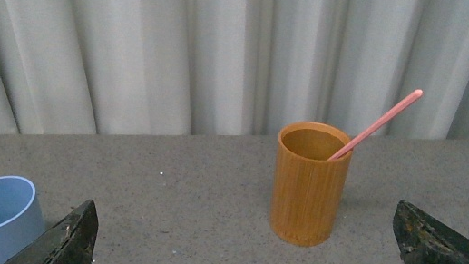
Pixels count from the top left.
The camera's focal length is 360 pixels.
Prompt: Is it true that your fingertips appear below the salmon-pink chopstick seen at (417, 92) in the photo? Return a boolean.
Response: True

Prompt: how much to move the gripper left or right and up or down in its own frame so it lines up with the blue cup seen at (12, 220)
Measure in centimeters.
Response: left by 19.2, down by 17.2

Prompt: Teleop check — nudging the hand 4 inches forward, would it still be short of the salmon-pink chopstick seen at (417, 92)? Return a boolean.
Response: True

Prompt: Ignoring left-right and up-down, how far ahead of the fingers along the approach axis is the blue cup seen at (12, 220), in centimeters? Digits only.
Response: 17.1

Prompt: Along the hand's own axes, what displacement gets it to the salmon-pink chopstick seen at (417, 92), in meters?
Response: right by 0.162, down by 0.052, forward by 0.194

